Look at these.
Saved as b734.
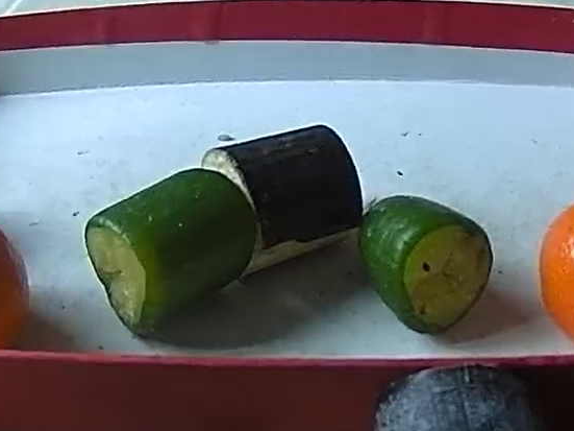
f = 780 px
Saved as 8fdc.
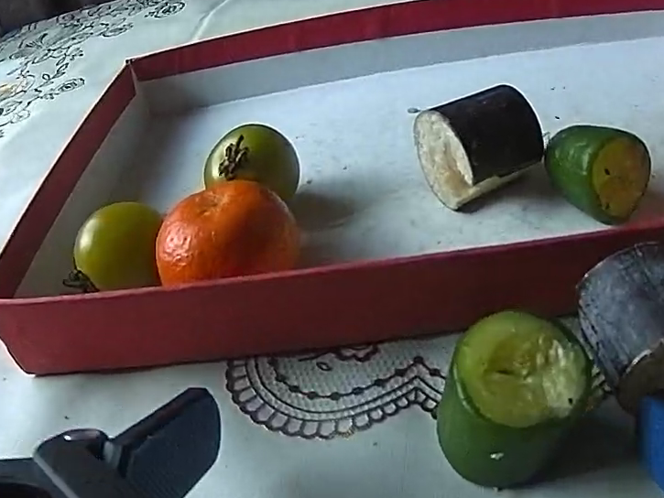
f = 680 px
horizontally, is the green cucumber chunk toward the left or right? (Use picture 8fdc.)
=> Right
